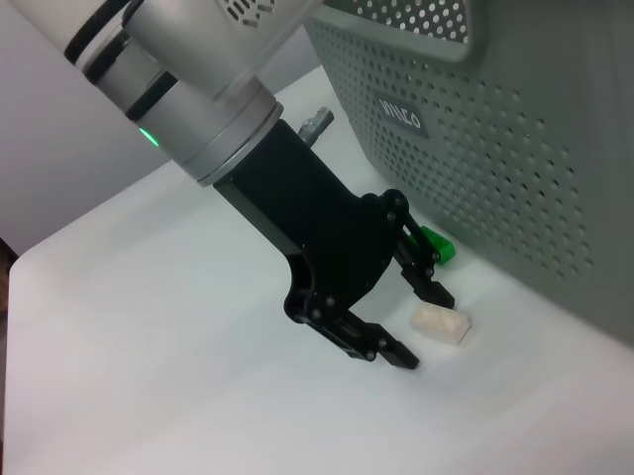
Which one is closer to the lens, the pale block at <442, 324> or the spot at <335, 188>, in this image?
the spot at <335, 188>

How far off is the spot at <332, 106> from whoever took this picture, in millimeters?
628 millimeters

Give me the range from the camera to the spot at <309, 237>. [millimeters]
267 millimeters

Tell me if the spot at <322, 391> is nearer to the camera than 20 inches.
yes

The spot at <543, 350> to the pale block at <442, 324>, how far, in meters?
0.057 meters

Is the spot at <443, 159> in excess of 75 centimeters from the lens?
no

